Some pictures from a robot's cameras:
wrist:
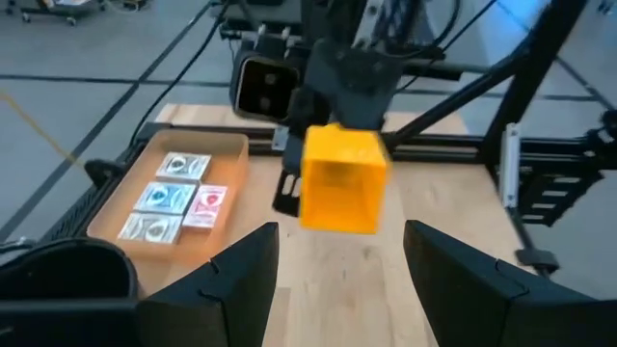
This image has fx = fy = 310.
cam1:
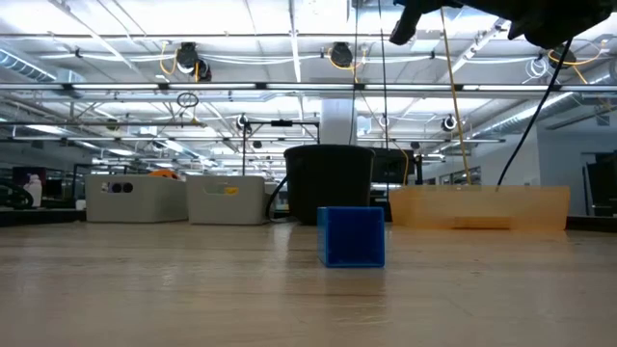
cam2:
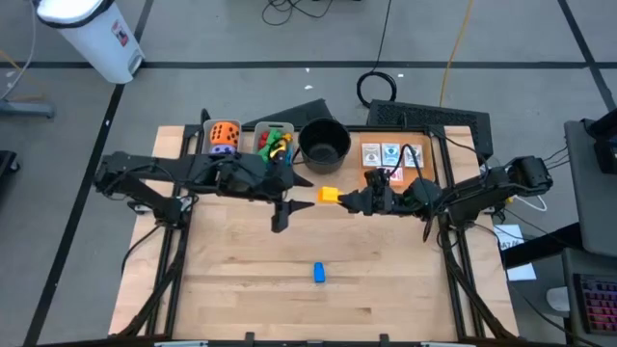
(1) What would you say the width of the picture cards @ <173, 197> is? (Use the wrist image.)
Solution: Roughly 0.090 meters.
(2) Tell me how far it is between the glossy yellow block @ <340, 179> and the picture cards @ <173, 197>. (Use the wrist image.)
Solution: Roughly 0.502 meters.
